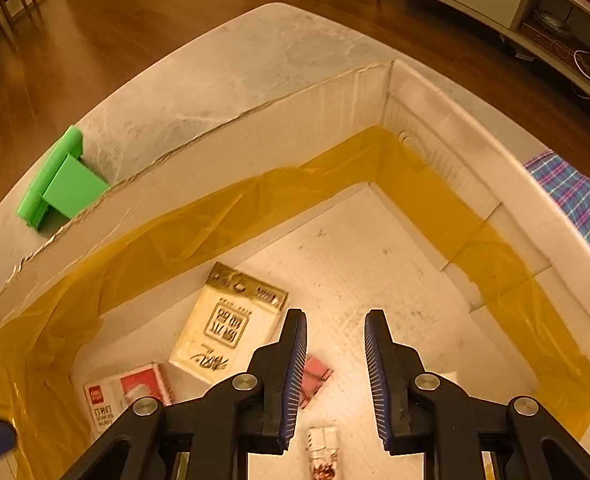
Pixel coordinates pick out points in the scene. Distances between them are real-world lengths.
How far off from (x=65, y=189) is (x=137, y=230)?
16.2cm

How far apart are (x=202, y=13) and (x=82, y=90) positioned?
66.4 cm

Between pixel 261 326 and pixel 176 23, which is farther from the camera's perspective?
pixel 176 23

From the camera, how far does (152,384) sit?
192 millimetres

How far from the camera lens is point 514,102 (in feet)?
3.058

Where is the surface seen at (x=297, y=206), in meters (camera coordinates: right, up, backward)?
(0.001, 0.023, -0.223)

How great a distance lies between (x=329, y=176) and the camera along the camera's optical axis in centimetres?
21.5

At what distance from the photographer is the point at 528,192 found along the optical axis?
11.7 cm

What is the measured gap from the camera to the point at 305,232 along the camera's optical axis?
0.811 ft

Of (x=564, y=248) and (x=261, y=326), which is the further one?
(x=261, y=326)

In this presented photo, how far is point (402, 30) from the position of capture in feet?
3.695

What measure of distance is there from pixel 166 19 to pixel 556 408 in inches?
73.27

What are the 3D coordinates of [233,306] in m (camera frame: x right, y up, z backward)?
(-0.038, -0.041, -0.201)

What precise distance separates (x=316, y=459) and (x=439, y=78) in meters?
0.388

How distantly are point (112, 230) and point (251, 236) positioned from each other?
0.324ft

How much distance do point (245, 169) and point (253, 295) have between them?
80mm

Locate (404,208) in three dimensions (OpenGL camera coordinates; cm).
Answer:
(7.7, 2.2, -22.4)

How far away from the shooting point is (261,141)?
155 millimetres

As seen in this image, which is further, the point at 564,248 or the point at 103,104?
the point at 103,104

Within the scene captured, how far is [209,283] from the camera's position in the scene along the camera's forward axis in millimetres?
208

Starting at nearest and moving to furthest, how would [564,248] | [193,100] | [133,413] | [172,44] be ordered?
[133,413]
[564,248]
[193,100]
[172,44]

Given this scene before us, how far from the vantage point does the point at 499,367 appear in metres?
0.191

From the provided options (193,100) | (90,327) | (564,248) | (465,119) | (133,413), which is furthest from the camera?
(193,100)
